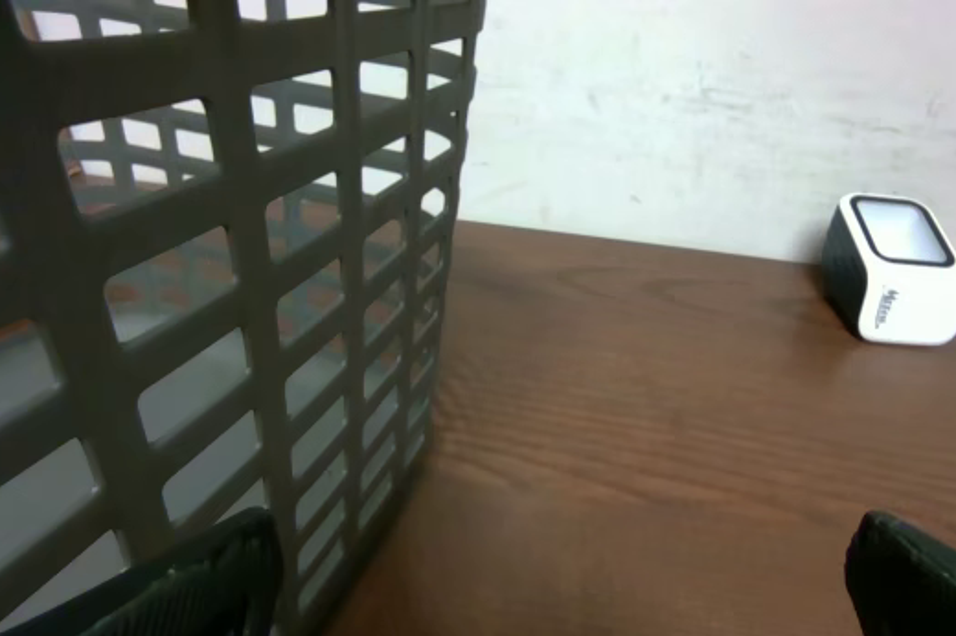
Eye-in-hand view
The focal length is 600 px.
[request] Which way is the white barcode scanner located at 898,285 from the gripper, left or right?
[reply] Right.
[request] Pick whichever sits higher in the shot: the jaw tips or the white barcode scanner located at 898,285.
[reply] The white barcode scanner located at 898,285.
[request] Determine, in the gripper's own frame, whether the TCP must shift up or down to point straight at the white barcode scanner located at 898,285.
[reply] Down.
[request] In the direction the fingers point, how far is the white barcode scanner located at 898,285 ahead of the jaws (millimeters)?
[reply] Roughly 354 mm.
